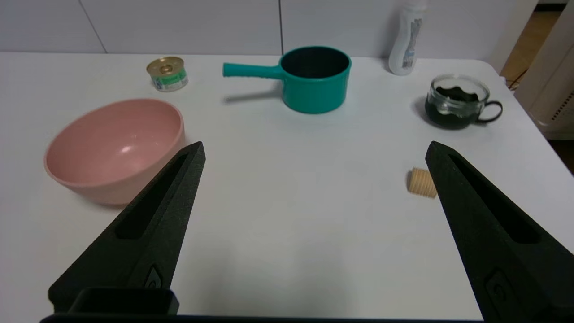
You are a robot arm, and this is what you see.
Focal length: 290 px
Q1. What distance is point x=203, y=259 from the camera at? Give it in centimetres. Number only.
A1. 30

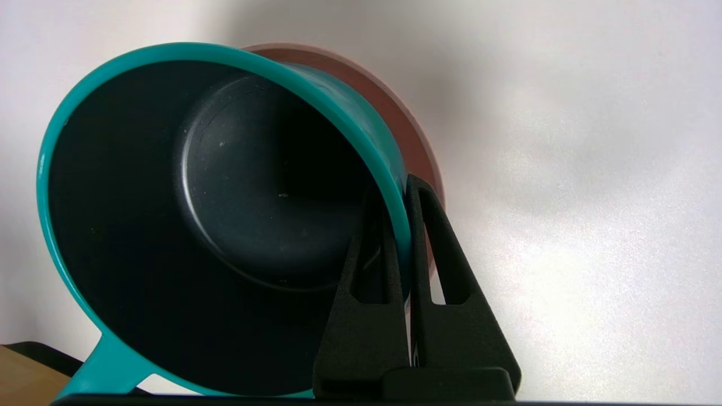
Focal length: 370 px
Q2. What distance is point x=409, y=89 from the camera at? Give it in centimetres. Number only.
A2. 22

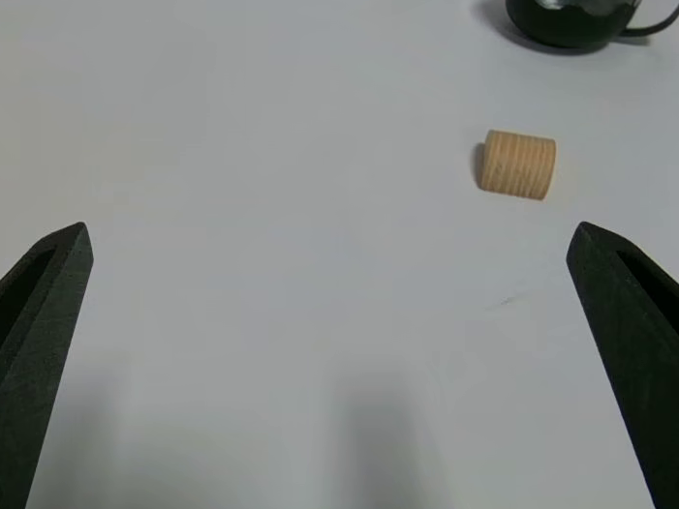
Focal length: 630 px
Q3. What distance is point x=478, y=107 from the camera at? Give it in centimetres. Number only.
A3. 36

